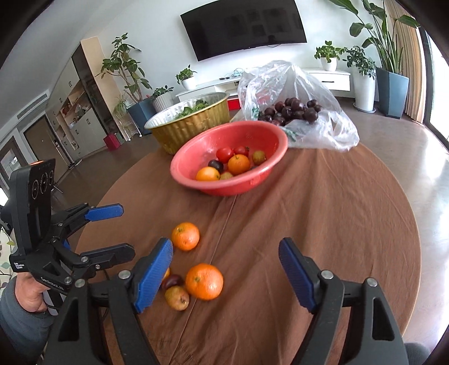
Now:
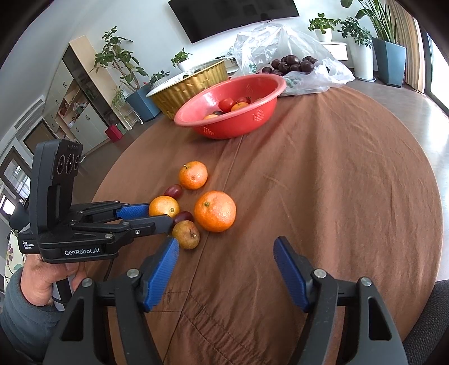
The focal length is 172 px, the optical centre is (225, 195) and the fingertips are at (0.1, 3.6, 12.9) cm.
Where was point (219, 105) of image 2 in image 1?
[216, 153]
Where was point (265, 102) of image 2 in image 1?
[263, 171]
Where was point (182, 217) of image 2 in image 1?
[173, 280]
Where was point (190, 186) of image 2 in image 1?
[182, 248]
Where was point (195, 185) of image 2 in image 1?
[186, 248]
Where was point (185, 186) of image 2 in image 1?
[177, 247]
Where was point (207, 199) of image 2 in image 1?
[198, 274]
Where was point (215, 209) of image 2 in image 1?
[204, 284]
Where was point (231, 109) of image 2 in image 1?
[228, 163]
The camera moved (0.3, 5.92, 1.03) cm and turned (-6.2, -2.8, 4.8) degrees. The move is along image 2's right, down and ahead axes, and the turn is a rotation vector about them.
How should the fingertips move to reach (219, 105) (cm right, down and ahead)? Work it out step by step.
Match in image 1: (216, 153)
Lens distortion: too large to triangulate
Depth by eye ≈ 29.1 cm
Right of the camera ≈ -1.2 cm
Down from the camera ≈ -16.8 cm
Offset = (right, down, depth) - fingertips = (-1.2, -16.8, 29.1) - (0.1, 3.6, 12.9) = (-1.3, -20.4, 16.2) cm
Between the fingers? no
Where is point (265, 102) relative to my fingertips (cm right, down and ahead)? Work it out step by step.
Match in image 1: (263, 171)
Lens distortion: too large to triangulate
Depth by eye ≈ 18.6 cm
Right of the camera ≈ 5.0 cm
Down from the camera ≈ -11.4 cm
Offset = (right, down, depth) - fingertips = (5.0, -11.4, 18.6) - (0.1, 3.6, 12.9) = (4.9, -15.0, 5.7) cm
Between the fingers? no
